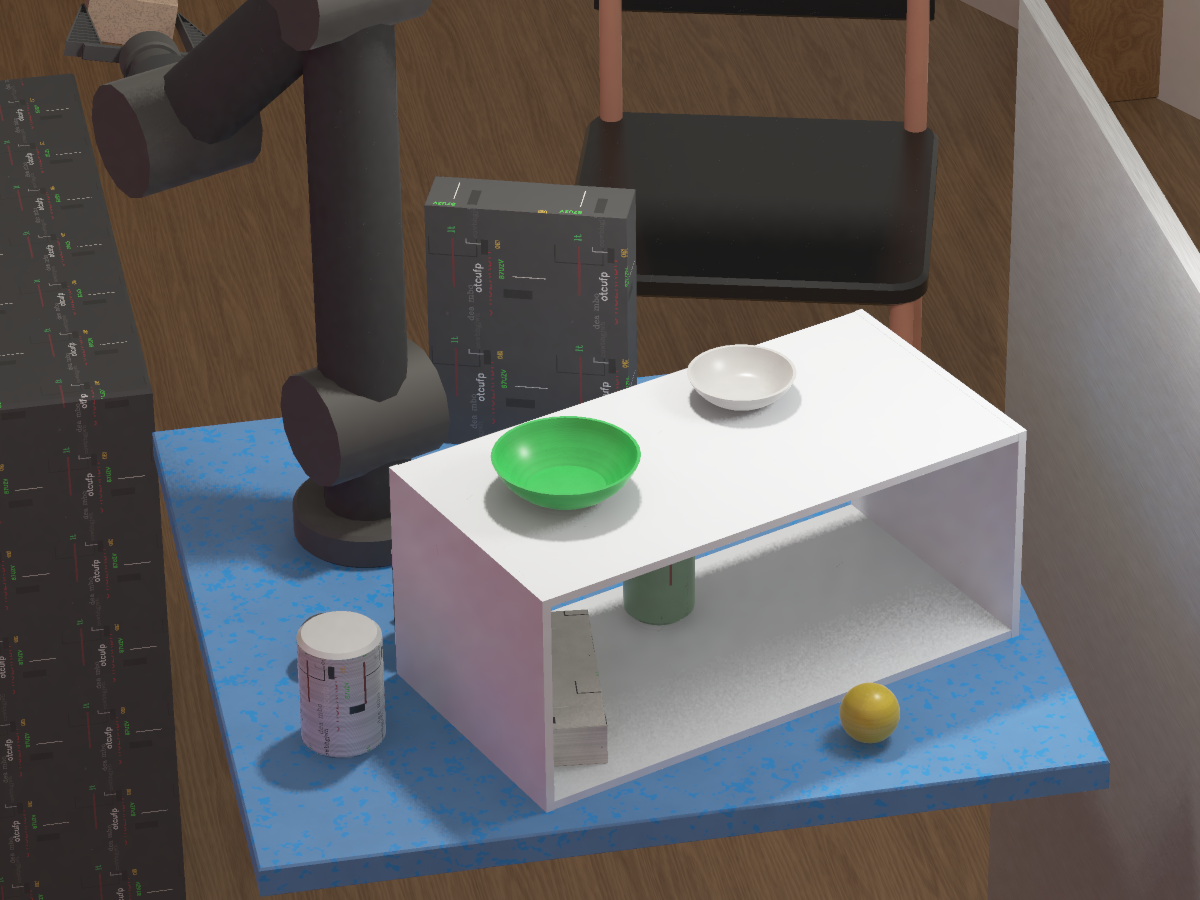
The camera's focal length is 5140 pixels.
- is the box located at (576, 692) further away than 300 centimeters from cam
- yes
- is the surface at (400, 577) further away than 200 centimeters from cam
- yes
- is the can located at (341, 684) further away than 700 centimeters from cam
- no
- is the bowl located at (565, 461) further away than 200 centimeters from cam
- yes
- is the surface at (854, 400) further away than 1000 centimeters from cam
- no
